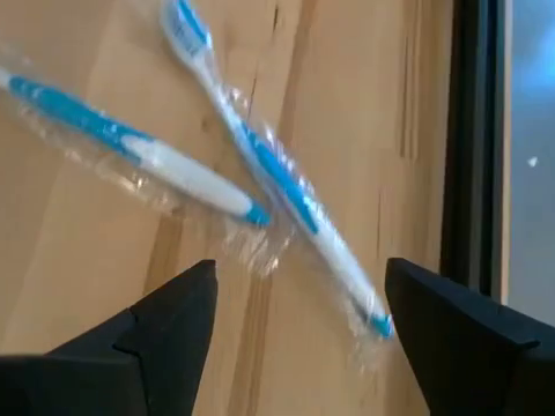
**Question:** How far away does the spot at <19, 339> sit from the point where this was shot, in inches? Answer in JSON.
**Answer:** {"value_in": 5.3}

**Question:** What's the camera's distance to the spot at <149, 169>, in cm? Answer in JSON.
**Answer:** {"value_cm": 15.5}

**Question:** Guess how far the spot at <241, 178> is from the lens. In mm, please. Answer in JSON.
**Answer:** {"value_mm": 170}

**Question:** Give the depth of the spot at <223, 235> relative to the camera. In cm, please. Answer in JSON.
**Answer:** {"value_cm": 16.3}

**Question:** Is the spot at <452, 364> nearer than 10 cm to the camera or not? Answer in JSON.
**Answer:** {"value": true}

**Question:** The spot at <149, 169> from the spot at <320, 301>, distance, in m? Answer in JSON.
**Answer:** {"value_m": 0.094}

